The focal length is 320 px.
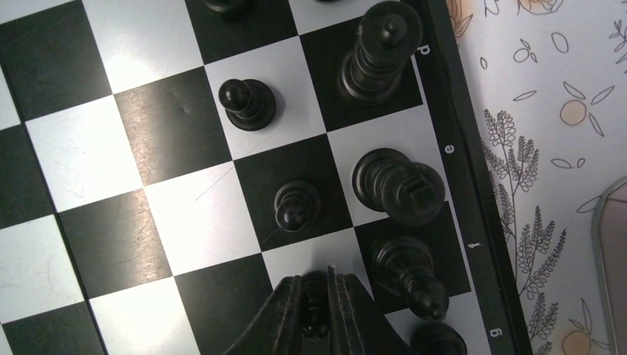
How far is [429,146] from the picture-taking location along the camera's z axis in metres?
0.101

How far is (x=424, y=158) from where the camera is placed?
10.1 centimetres

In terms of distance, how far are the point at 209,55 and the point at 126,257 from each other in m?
0.073

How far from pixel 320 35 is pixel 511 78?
7.2 centimetres

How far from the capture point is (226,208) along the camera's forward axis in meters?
0.105

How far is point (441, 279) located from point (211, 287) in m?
0.077

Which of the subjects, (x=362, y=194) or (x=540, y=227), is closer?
(x=362, y=194)

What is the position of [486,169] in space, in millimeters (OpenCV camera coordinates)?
(55, -3, 101)

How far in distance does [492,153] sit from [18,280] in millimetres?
175

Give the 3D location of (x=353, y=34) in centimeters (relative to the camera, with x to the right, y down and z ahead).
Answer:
(1.2, -4.5, 9.9)

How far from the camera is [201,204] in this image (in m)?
0.105

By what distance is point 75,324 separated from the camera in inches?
4.35

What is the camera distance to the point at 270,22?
0.325 feet

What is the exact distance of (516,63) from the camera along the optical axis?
0.372ft

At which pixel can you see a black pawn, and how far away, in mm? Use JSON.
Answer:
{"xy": [313, 299], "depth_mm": 94}

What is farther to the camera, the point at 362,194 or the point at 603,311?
the point at 603,311

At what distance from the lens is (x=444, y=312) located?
0.072 m
